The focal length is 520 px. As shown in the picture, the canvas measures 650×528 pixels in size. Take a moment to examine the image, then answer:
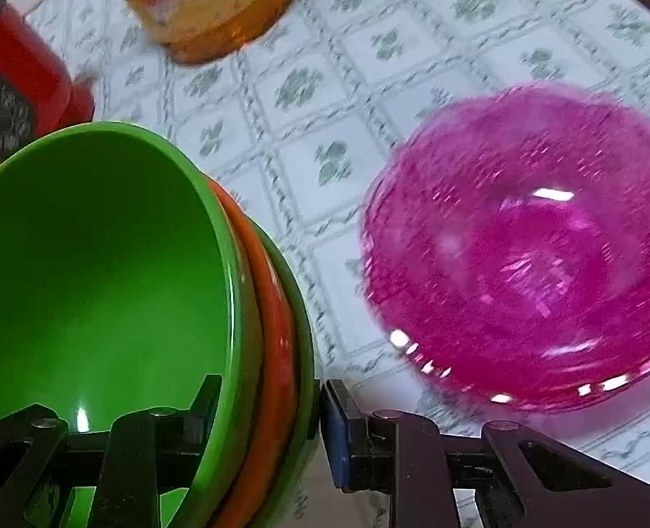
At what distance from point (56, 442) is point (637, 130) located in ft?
0.961

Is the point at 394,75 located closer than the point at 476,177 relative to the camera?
No

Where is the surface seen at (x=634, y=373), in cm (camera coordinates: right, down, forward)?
(13.1, 4.5, 19.0)

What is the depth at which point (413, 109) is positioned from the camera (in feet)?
1.230

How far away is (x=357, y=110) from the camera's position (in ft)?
1.296

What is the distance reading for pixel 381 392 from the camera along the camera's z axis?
28.1cm

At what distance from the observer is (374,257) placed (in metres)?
0.272

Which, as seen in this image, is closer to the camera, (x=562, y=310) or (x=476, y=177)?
(x=562, y=310)

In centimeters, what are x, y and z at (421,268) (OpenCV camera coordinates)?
(5.1, 0.2, 27.8)

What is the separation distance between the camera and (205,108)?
1.568 ft

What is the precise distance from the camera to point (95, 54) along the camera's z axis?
654 mm

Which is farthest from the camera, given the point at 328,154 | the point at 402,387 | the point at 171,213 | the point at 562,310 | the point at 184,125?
the point at 184,125

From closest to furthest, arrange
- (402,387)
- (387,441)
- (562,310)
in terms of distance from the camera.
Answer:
(387,441), (562,310), (402,387)

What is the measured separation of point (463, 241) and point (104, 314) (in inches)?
7.78

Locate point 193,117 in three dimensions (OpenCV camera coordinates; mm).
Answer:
(-123, -140, 477)

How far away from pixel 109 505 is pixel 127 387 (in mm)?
114

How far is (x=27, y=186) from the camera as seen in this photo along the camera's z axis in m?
0.152

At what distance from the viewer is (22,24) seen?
18.64 inches

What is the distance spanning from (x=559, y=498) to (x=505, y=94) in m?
0.268

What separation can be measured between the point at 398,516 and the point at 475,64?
376mm

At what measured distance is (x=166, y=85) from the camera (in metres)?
0.536

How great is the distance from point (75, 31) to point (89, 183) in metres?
0.759
